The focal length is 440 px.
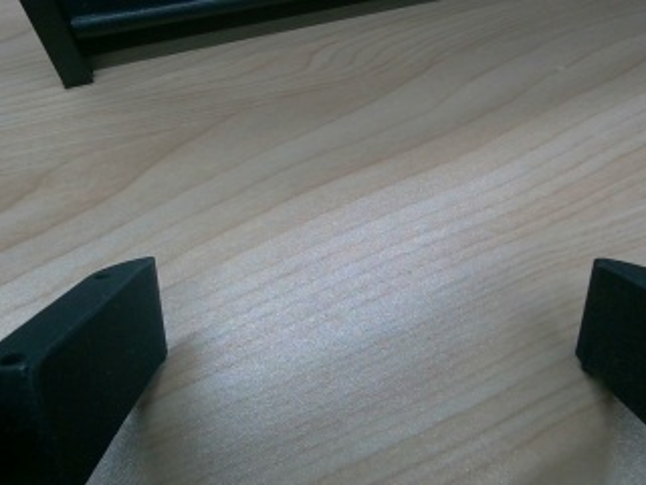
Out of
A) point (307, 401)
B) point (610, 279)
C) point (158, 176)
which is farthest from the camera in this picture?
point (158, 176)

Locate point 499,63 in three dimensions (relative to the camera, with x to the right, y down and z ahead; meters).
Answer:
(0.084, -0.085, 0.206)

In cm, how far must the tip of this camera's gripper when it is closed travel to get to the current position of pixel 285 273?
3.7

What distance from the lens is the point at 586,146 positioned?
0.584 feet

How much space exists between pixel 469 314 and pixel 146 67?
0.18 m

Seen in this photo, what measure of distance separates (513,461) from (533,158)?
0.11 m

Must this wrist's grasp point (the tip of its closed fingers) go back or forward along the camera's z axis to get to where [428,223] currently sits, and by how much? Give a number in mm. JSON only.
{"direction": "forward", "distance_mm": 39}

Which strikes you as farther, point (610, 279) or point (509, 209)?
point (509, 209)

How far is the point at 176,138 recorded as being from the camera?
17.2 cm

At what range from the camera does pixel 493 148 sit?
0.561 feet

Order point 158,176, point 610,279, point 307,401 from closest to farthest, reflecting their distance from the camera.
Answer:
point 610,279
point 307,401
point 158,176

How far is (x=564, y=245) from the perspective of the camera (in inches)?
5.85

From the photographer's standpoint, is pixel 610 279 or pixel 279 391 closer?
pixel 610 279

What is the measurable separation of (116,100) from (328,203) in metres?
0.11

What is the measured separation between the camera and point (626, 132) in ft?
0.59

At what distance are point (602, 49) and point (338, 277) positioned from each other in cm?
19.4

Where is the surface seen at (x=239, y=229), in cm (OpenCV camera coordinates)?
(-2.8, -0.4, 14.6)

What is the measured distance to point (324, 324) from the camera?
5.13 inches

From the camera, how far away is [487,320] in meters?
0.13

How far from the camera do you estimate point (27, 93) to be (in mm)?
188

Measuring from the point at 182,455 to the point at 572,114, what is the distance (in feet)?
0.63

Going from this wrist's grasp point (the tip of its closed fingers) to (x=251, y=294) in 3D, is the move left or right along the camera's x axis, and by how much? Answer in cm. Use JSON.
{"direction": "left", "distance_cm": 3.4}

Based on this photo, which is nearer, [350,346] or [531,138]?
[350,346]

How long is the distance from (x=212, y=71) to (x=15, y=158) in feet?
0.29

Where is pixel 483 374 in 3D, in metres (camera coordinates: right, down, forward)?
(0.045, 0.037, 0.122)

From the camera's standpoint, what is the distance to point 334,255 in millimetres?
144

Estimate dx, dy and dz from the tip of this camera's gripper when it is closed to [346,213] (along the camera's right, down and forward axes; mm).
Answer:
(-4, -17, 42)
